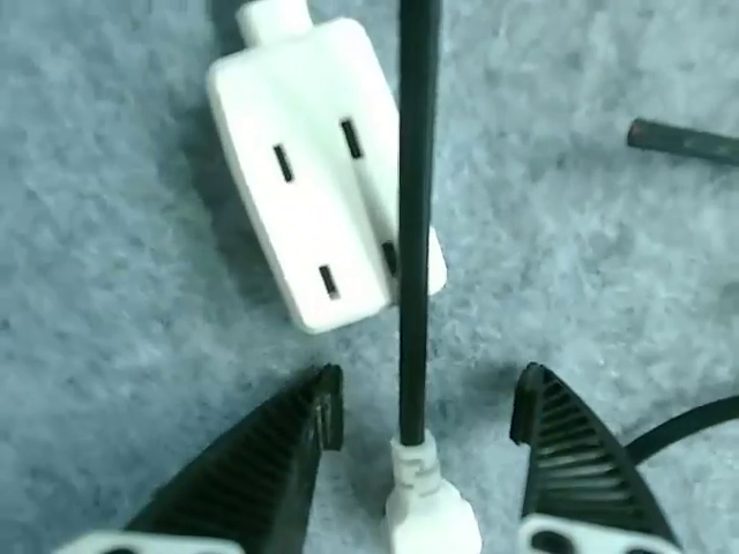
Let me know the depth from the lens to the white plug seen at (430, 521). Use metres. 0.113 m
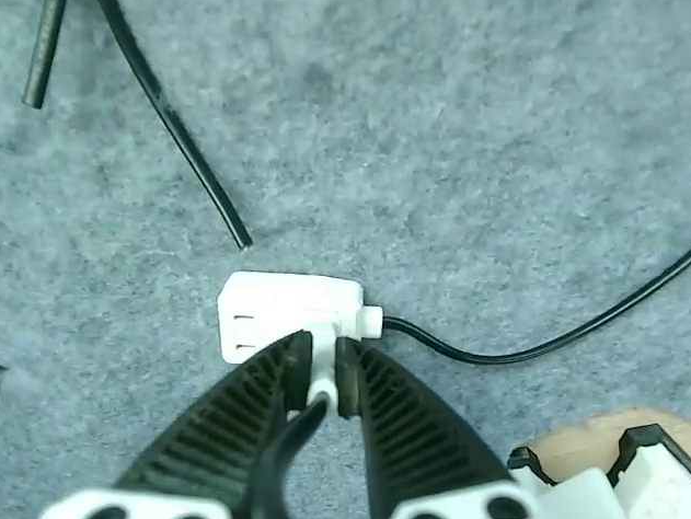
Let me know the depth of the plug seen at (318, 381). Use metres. 0.120 m
